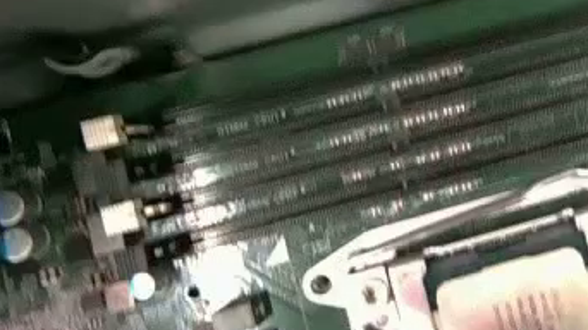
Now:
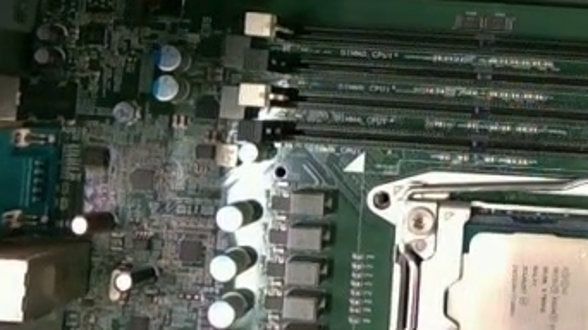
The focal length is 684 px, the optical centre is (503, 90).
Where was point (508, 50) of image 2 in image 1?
[408, 67]
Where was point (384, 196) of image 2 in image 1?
[322, 279]
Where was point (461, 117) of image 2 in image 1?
[380, 159]
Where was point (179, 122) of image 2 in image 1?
[50, 277]
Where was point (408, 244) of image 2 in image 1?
[367, 324]
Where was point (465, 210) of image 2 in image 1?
[418, 263]
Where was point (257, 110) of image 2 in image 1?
[139, 233]
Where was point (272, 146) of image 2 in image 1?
[172, 268]
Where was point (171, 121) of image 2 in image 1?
[39, 279]
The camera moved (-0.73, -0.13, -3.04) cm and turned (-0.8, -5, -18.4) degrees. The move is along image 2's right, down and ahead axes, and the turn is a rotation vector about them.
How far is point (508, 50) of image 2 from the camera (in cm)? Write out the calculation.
In image 1: (408, 67)
Lens distortion: small
Corrected for the turn = (408, 67) rotated by (0.8, 5, 18.4) degrees = (481, 39)
Shift in x = 481 - 508 = -27 px
Pixels from centre = 481 - 503 = -22 px
Depth = (focal length · move right - pixels from centre · move ahead) / shift = (684 · (-0.73) - (-22) · (-3.04)) / (-27) = (-499.32 - 66.88) / (-27) = -566.2 / (-27) = 21.0 cm
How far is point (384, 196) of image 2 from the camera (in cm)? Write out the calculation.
In image 1: (322, 279)
Lens distortion: small
Corrected for the turn = (322, 279) rotated by (0.8, 5, 18.4) degrees = (337, 209)
Shift in x = 337 - 384 = -47 px
Pixels from centre = 337 - 503 = -166 px
Depth = (focal length · move right - pixels from centre · move ahead) / shift = (684 · (-0.73) - (-166) · (-3.04)) / (-47) = (-499.32 - 504.64) / (-47) = -1003.96 / (-47) = 21.4 cm
